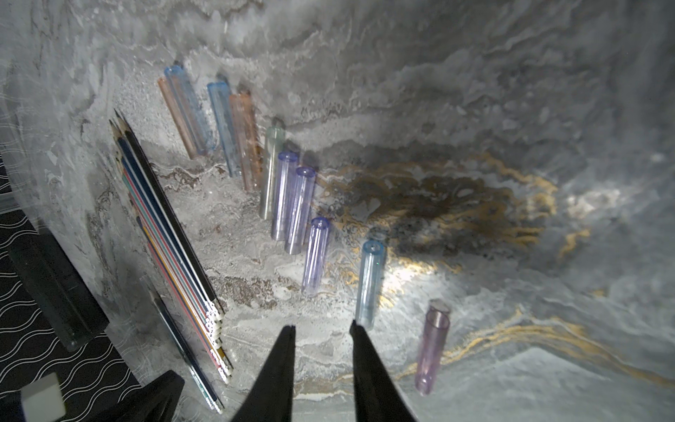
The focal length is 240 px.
1. distance from camera to the spot at x=381, y=256? Reply in plain English.
From where the picture was taken, the spot at x=381, y=256 is about 0.112 m away.
2. Which one is deeper in the image, the spot at x=80, y=216 or the spot at x=344, y=206? Reply in plain English.
Comparing how far the spot at x=344, y=206 and the spot at x=80, y=216 are from the camera, the farther is the spot at x=80, y=216.
3. Estimate depth: the spot at x=236, y=400. Reply in plain English.
The camera is separated from the spot at x=236, y=400 by 0.286 m.
4. When you look at this picture and think about how far things are from the camera, which would you say is nearer, the spot at x=464, y=263 or the spot at x=281, y=364? Reply in plain English.
Depth-wise, of the spot at x=464, y=263 and the spot at x=281, y=364, the nearer is the spot at x=281, y=364.
5. For this image, determine the depth of the spot at x=539, y=261. Reply in plain English.
From where the picture was taken, the spot at x=539, y=261 is about 0.083 m away.
6. What distance separates the spot at x=236, y=400 from the spot at x=464, y=263? Reply in plain English.
The real-world distance between the spot at x=236, y=400 and the spot at x=464, y=263 is approximately 0.321 m.
